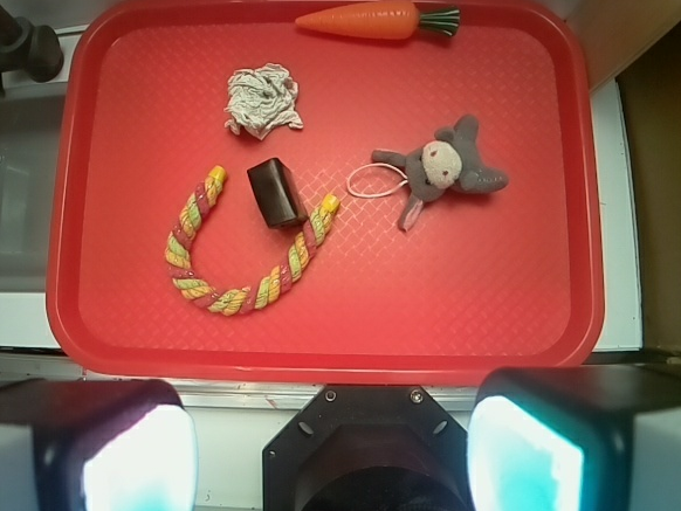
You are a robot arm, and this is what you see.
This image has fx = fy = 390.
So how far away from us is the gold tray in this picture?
I can't see the gold tray here.
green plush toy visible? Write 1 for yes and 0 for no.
0
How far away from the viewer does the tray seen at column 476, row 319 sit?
About 28.7 cm from the camera.
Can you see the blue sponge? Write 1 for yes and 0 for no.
0
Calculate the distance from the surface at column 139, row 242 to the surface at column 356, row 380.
I get 19.1 cm.
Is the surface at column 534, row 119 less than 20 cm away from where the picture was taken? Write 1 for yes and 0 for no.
0
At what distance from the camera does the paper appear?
I'd estimate 28.0 cm.
